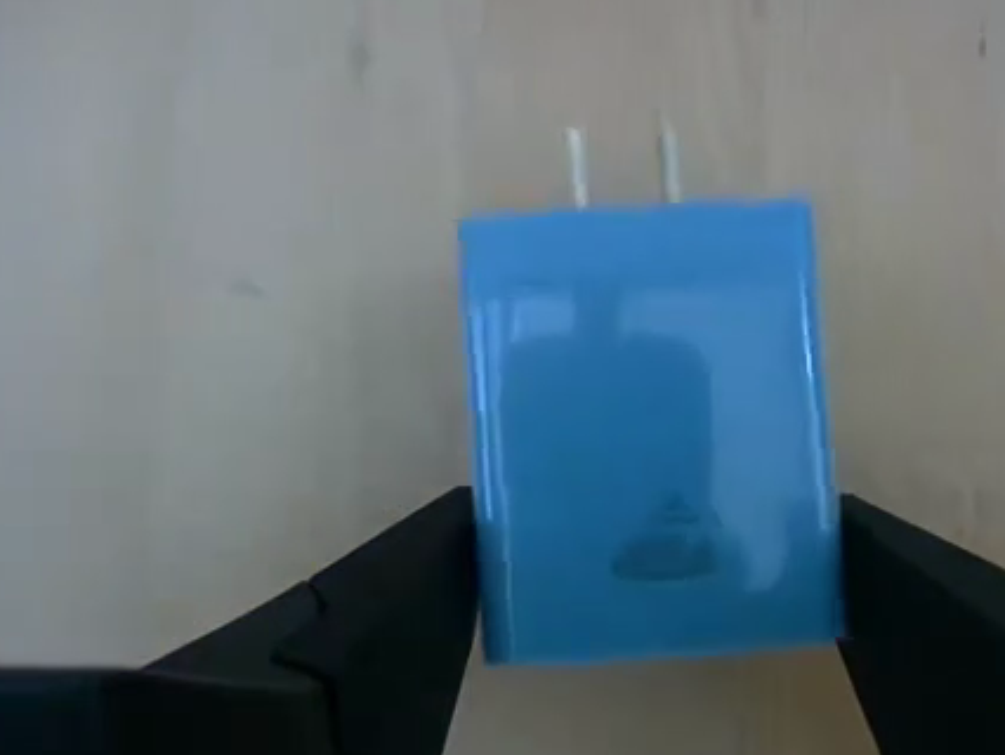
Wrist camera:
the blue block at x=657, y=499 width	43 millimetres
